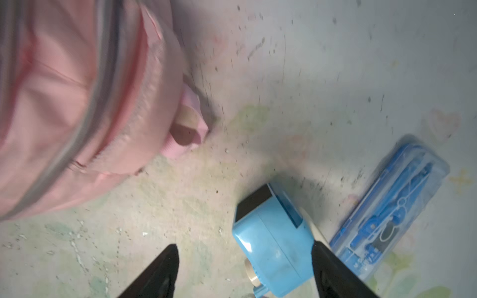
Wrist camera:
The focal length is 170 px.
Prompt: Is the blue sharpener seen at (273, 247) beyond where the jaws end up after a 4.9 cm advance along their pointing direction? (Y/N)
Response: N

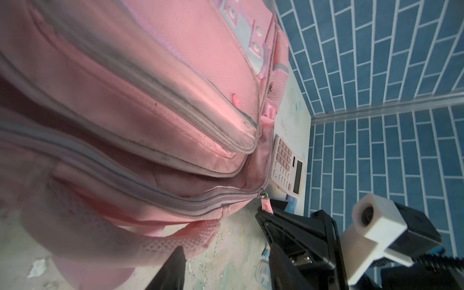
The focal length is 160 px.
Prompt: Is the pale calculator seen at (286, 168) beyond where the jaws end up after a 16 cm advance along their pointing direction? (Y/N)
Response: Y

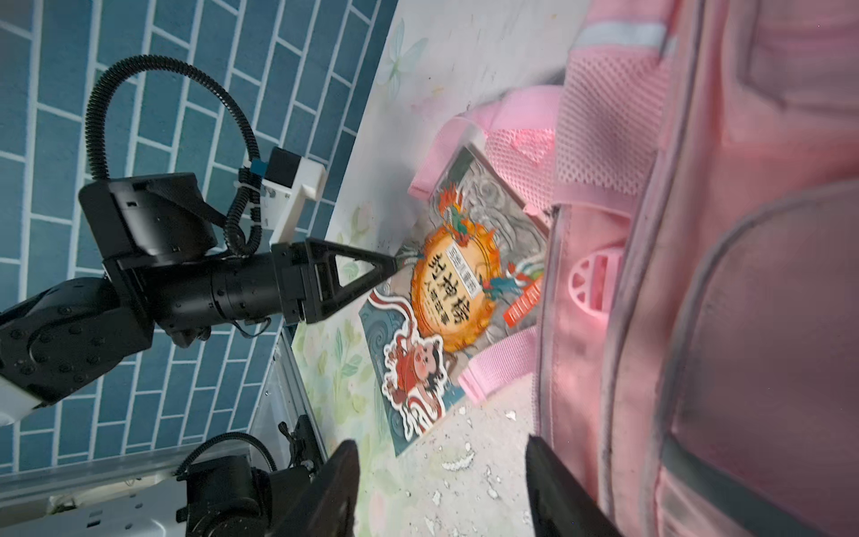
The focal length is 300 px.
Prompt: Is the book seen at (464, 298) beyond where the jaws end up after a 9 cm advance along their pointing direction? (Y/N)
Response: Y

